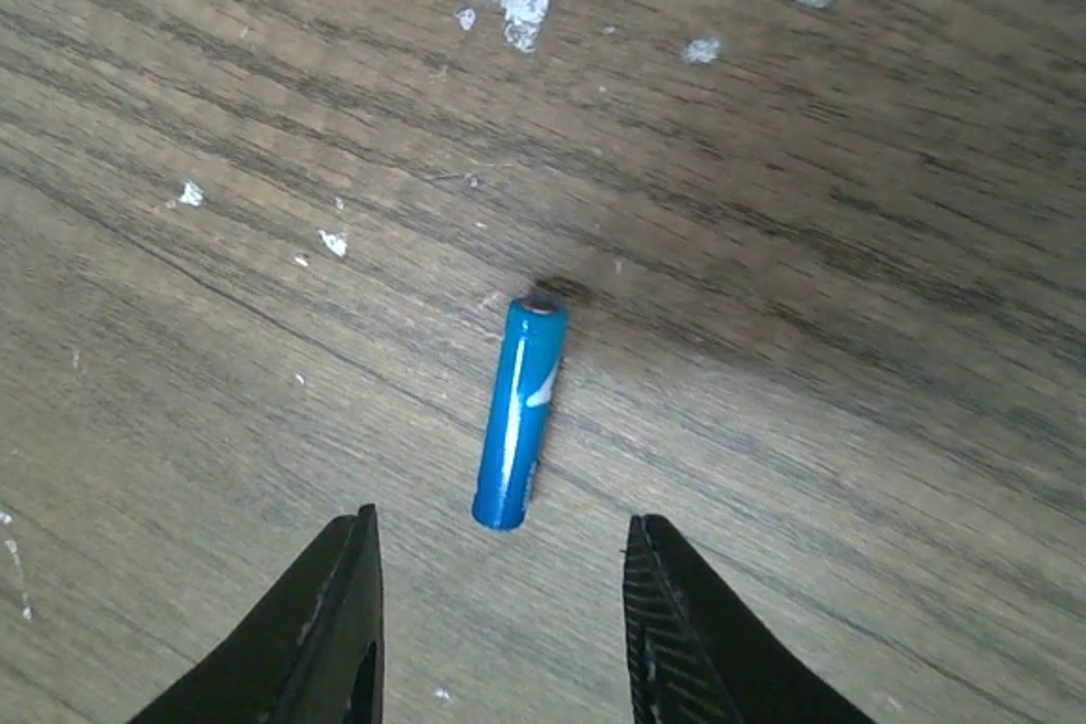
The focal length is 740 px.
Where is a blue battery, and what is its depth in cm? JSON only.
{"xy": [534, 334], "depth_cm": 12.2}
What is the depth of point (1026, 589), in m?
0.121
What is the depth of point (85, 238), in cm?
15.6
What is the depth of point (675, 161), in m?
0.119
